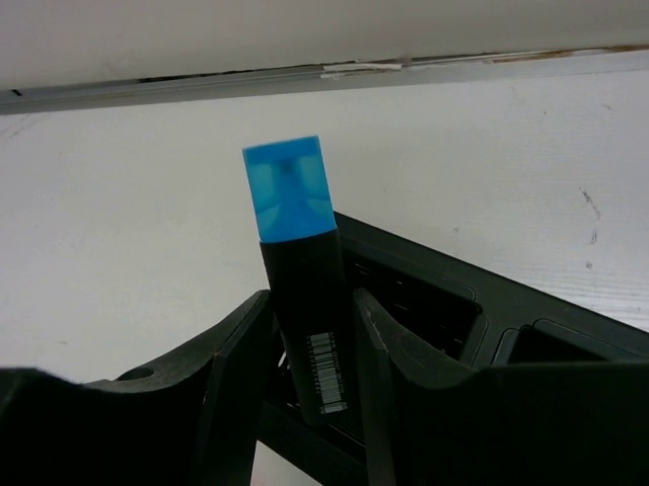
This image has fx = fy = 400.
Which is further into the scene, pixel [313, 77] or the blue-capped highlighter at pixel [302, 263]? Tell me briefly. Pixel [313, 77].
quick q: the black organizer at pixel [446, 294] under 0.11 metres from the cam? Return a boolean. False
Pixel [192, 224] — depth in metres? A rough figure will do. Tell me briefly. Roughly 0.38 metres.
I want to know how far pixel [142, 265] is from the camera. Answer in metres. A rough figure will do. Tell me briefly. Approximately 0.37 metres.
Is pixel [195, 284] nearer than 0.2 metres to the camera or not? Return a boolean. False
